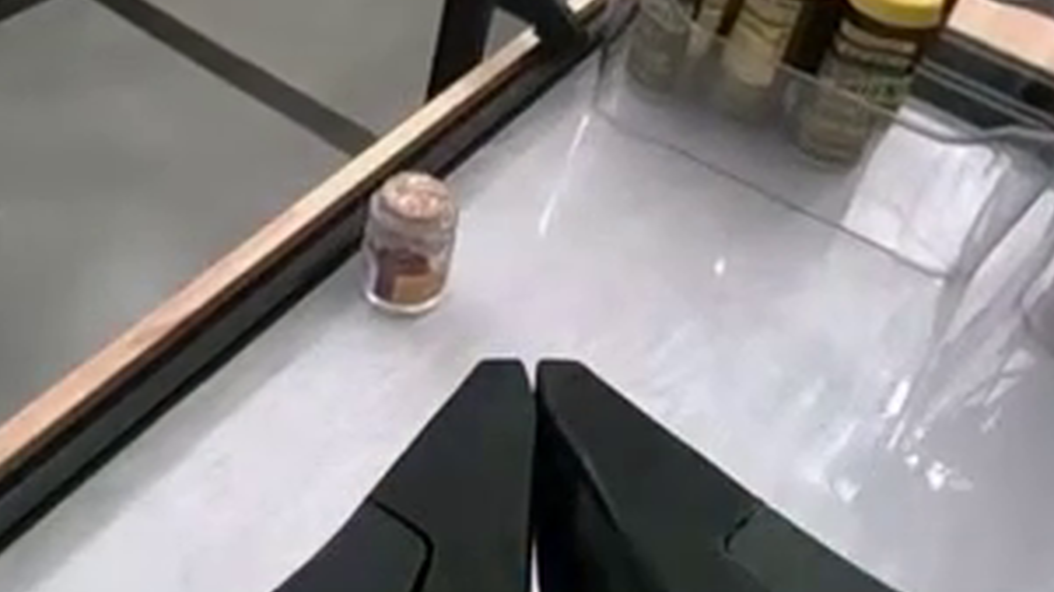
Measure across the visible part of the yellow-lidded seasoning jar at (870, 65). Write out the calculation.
Physical size: about 4.7 cm
Edges: (829, 46), (908, 84)
Apparent size = sqrt((908 - 829)^2 + (84 - 46)^2) = 88 px
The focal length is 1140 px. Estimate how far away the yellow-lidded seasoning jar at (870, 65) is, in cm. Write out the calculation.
Distance = focal length * physical size / apparent size = 1140 * 4.7 / 88 = 60.9 cm
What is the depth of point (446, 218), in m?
0.503
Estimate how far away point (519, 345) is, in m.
0.527
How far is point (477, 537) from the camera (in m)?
0.069
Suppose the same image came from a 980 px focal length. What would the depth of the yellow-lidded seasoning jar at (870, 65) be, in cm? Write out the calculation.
Distance = focal length * physical size / apparent size = 980 * 4.7 / 88 = 52.3 cm
